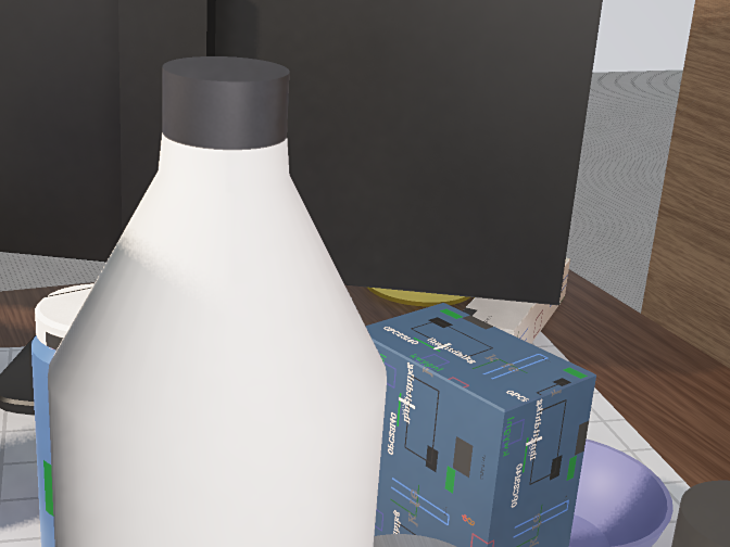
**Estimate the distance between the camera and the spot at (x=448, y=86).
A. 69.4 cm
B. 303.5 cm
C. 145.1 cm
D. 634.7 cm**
A

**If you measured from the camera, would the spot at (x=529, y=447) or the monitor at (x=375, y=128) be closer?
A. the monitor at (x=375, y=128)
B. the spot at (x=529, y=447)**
B

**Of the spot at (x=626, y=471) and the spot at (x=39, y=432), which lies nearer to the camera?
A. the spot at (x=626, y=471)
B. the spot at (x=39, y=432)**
B

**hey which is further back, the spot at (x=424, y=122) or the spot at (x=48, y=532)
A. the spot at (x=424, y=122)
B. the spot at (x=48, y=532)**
A

